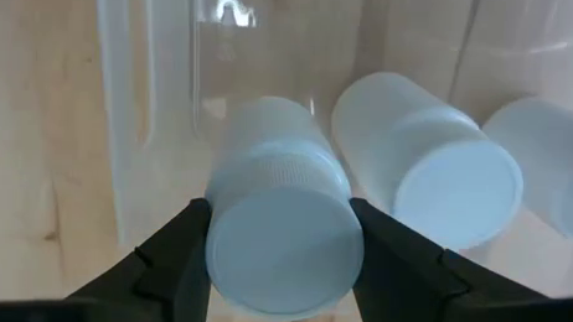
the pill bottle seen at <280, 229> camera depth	9.0 cm
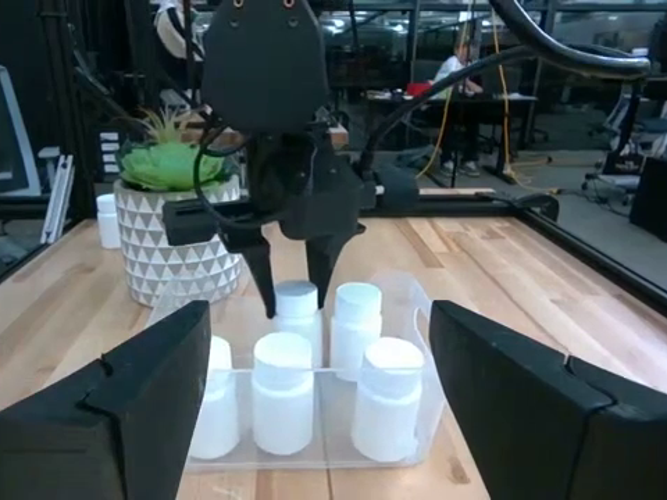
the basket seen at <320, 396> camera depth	26.0 cm
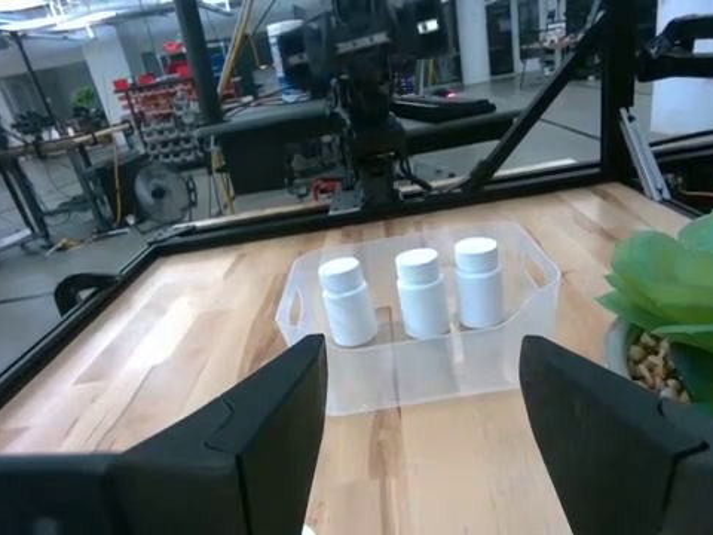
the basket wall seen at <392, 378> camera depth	34.4 cm
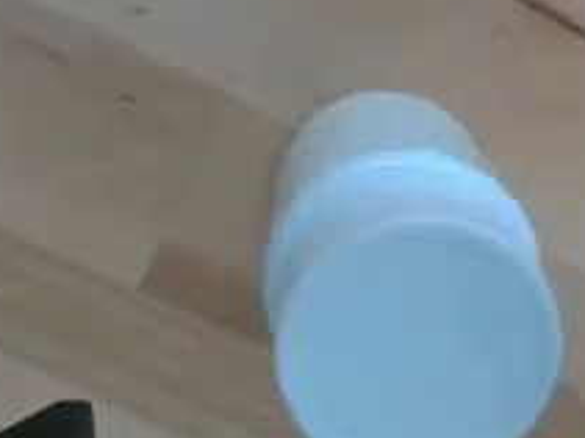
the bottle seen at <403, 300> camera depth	10.6 cm
